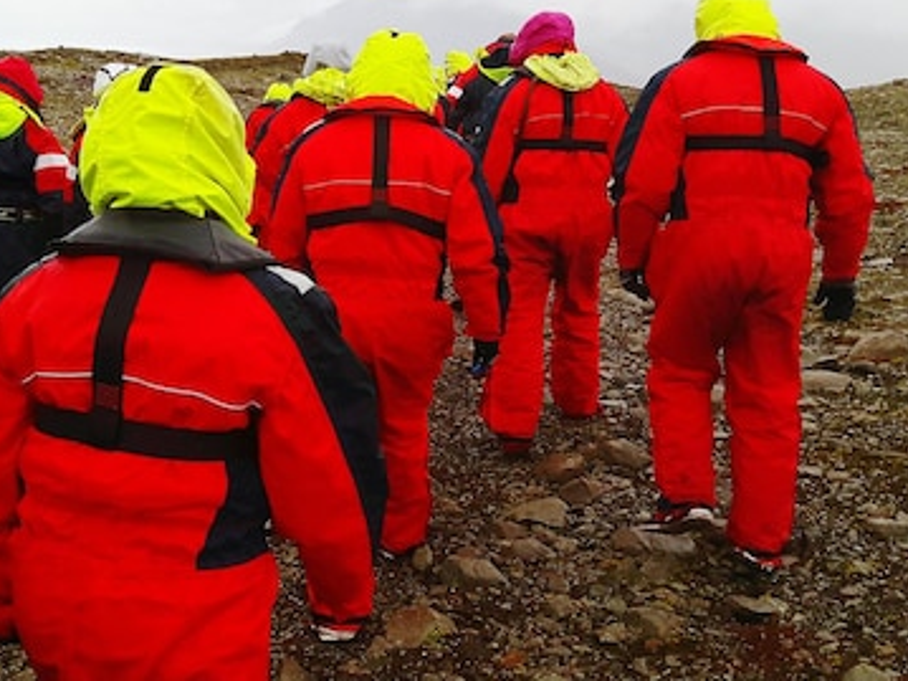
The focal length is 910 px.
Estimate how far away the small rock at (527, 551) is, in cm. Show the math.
Edge pixels: (506, 551), (551, 548)
Physical size ~ 26.6 cm
Size in pixels = sqrt((551 - 506)**2 + (551 - 548)**2) = 45 px
Distance from the camera = focal length * physical size / size in pixels = 910 * 26.6 / 45 = 537.9 cm
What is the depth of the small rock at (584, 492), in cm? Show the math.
Edge pixels: (558, 491), (605, 491)
Physical size ~ 31.6 cm
Size in pixels = 605 - 558 = 47 px
Distance from the camera = focal length * physical size / size in pixels = 910 * 31.6 / 47 = 611.8 cm
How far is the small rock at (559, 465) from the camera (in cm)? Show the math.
Edge pixels: (537, 468), (584, 467)
Physical size ~ 33.7 cm
Size in pixels = sqrt((584 - 537)**2 + (468 - 467)**2) = 47 px
Distance from the camera = focal length * physical size / size in pixels = 910 * 33.7 / 47 = 652.5 cm
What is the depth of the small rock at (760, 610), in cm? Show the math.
Edge pixels: (727, 604), (787, 607)
Physical size ~ 30.6 cm
Size in pixels = sqrt((787 - 727)**2 + (607 - 604)**2) = 60 px
Distance from the camera = focal length * physical size / size in pixels = 910 * 30.6 / 60 = 464.1 cm
